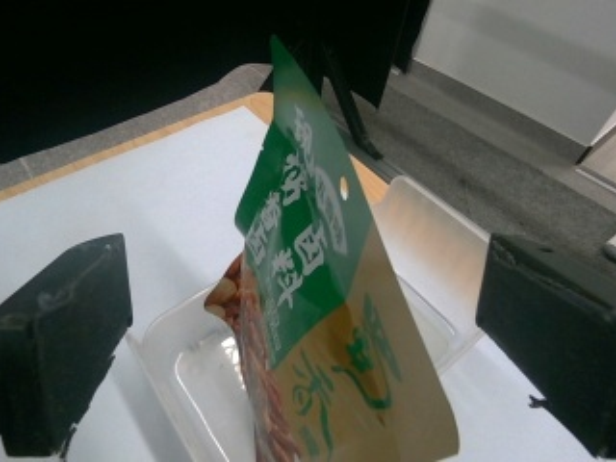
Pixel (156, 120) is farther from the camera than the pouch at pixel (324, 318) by 1.27 meters.
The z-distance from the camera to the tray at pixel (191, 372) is 0.31 meters.
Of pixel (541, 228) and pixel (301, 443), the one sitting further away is pixel (541, 228).
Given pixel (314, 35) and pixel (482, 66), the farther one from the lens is pixel (482, 66).
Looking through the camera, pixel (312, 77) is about 1.59 meters away.
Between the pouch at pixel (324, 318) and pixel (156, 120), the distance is 1.45 meters.
